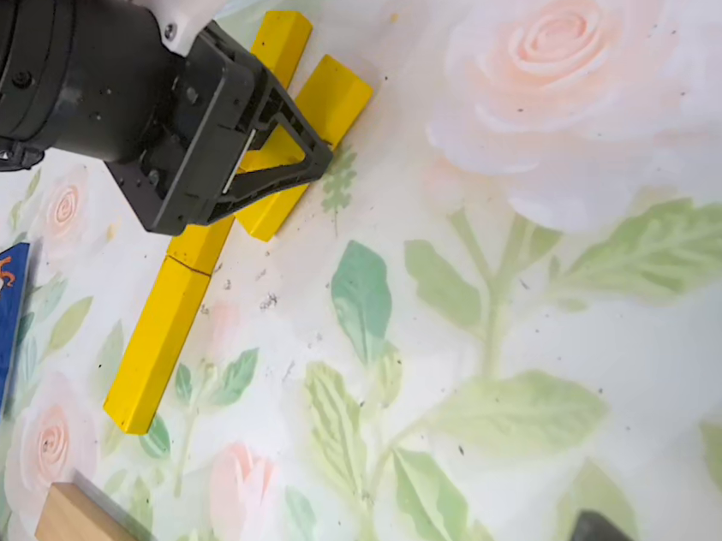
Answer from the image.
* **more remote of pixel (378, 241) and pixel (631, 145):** Pixel (378, 241).
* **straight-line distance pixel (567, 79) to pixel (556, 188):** 4.4cm.
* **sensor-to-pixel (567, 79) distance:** 23.7cm.
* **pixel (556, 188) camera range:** 23.0cm.
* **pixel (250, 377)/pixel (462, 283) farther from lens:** Pixel (250, 377).
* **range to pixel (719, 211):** 20.0cm.
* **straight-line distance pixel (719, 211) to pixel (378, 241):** 12.6cm.
